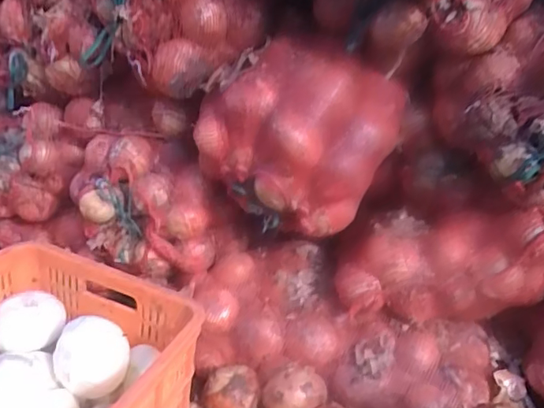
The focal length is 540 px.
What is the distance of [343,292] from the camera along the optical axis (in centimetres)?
98.6

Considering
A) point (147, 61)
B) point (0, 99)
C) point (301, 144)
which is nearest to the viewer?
point (301, 144)

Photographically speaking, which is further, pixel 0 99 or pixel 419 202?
pixel 0 99

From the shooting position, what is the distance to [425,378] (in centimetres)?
97.8

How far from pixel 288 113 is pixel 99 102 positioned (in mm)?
407

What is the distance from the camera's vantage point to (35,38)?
0.943m

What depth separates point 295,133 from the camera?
87.3 centimetres

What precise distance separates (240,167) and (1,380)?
465mm

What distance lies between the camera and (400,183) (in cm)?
101.9

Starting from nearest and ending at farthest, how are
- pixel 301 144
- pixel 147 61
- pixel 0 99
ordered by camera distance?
pixel 301 144 < pixel 147 61 < pixel 0 99

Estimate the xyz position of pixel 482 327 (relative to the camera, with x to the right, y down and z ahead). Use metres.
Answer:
(0.403, 0.236, 1.039)

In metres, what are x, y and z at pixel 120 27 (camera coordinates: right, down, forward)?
(-0.243, -0.283, 0.870)

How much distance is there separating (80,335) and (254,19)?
663mm

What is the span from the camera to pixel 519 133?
0.832 metres

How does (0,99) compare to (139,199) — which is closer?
(139,199)

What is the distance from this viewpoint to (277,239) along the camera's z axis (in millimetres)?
1170

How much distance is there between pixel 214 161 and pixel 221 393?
0.391 m

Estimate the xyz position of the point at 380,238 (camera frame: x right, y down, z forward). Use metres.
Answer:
(0.197, 0.062, 0.987)

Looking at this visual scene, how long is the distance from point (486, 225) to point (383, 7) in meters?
0.418

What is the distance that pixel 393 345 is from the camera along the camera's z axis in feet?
3.259

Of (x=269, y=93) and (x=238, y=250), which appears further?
(x=238, y=250)

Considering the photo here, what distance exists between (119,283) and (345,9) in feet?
1.991

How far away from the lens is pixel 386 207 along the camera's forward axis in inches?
41.19
